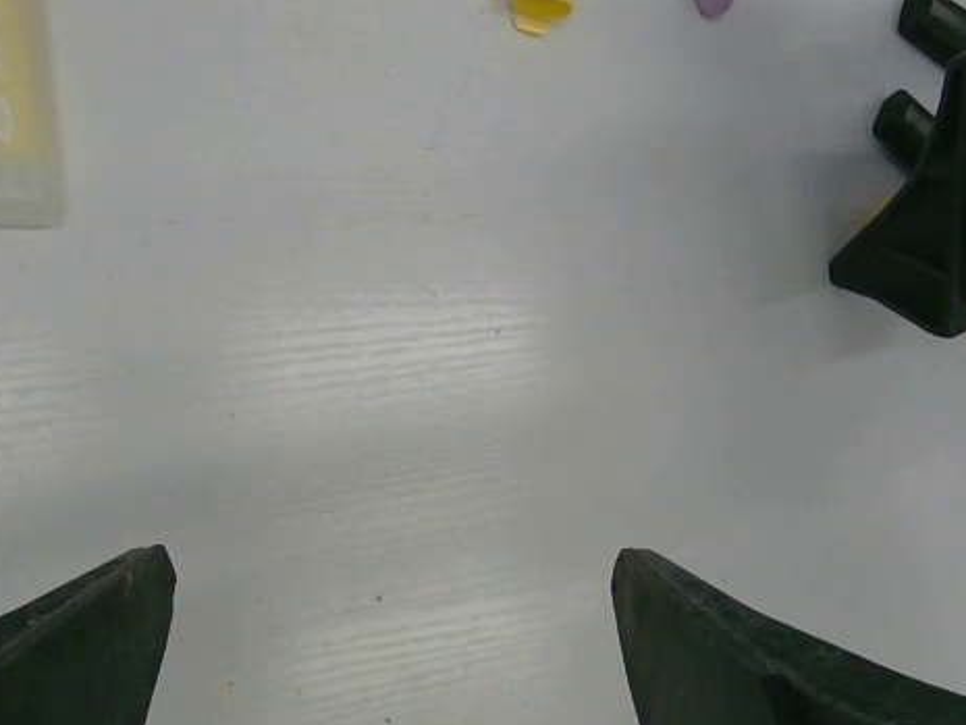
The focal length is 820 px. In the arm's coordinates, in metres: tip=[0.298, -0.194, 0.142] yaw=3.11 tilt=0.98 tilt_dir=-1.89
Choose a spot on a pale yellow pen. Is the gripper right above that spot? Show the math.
Pale yellow pen: at (5, 88)
Where the gripper would land: (252, 534)
Offset right in the picture ≈ -0.076 m
Offset up in the picture ≈ 0.136 m
Picture right, in the arm's axes = (cos(yaw), sin(yaw)) = (cos(3.11), sin(3.11)) = (-1.000, 0.032)
Picture up, in the arm's axes = (-sin(yaw), cos(yaw)) = (-0.032, -1.000)
Move = offset right × picture right + offset up × picture up = -0.076 × (-1.000, 0.032) + 0.136 × (-0.032, -1.000) = (0.072, -0.138) m
Goal = tip + move = (0.298, -0.194) + (0.072, -0.138) = (0.370, -0.332) m
Distance to move = √(0.072² + (-0.138)²) = 0.156 m
Lined up (within 0.02 m)? 0.156 ≥ 0.02, so no
